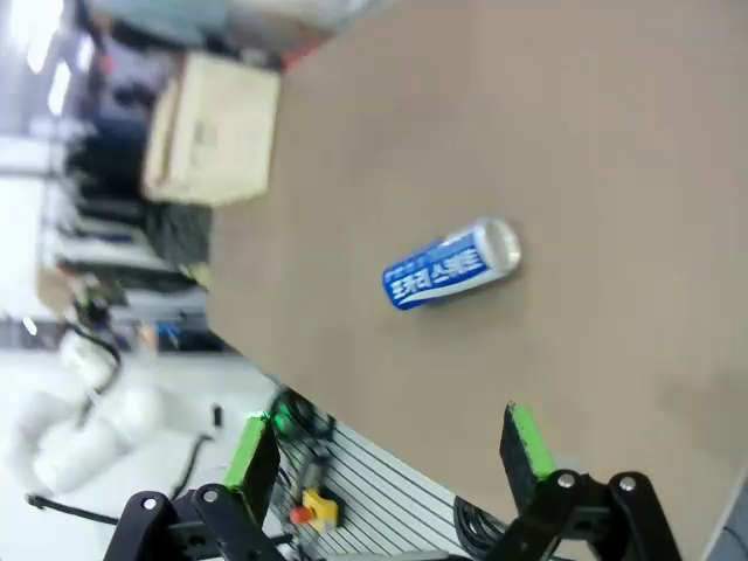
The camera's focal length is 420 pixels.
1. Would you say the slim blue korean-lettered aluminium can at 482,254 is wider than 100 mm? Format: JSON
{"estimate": false}
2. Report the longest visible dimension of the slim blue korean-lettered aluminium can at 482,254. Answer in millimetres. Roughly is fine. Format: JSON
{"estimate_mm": 132}
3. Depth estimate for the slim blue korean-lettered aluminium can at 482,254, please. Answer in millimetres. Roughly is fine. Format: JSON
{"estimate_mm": 322}
